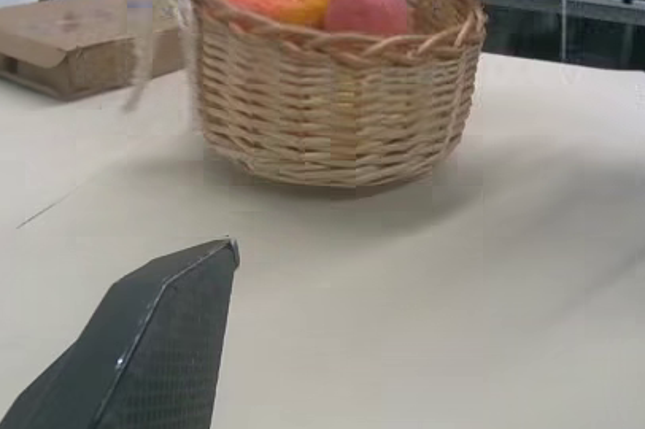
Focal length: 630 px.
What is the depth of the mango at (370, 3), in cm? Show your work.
Actual size ≈ 5.1 cm
Edge pixels: (329, 3), (407, 3)
Size in pixels = 407 - 329 = 78 px
Depth = focal length × actual size / size in pixels = 630 × 5.1 / 78 = 41.2 cm
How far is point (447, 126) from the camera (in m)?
0.403
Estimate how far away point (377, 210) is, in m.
0.391
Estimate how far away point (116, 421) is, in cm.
6.0
